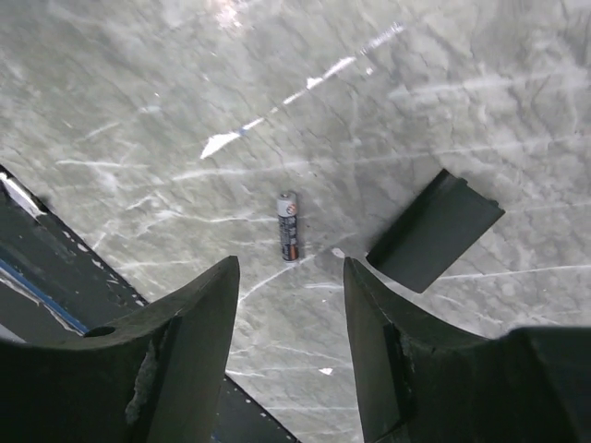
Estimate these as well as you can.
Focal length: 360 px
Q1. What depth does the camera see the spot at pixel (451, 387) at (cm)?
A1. 4.7 centimeters

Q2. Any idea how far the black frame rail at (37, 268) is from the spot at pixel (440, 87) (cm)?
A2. 26.4 centimeters

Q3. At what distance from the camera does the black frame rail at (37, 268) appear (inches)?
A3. 9.4 inches

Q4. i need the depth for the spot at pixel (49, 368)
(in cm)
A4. 4.5 centimeters

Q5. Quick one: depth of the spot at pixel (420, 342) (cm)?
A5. 6.2 centimeters

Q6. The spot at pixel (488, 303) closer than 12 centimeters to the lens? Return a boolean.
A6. False

